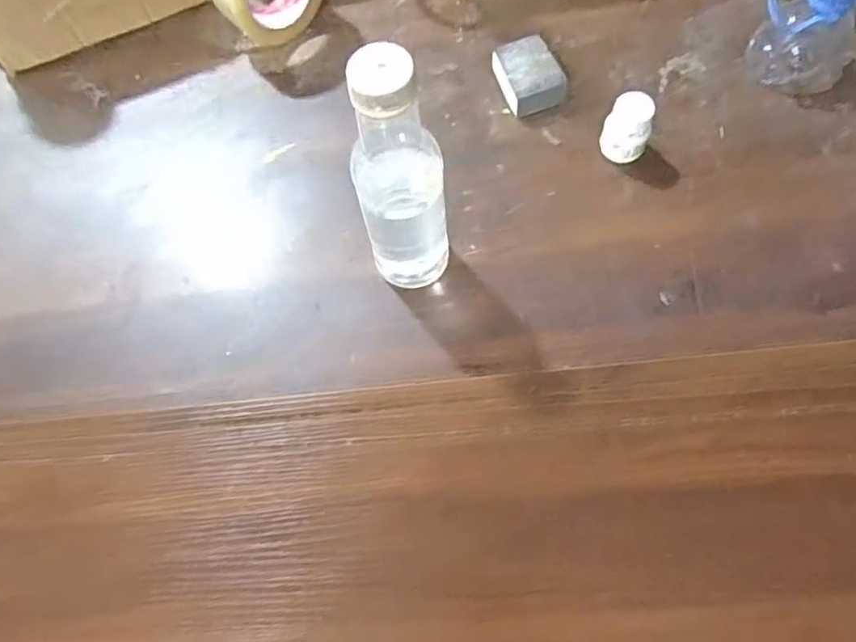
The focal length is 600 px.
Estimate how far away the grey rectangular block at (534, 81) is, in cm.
58.0
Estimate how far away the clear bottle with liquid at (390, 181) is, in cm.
43.1
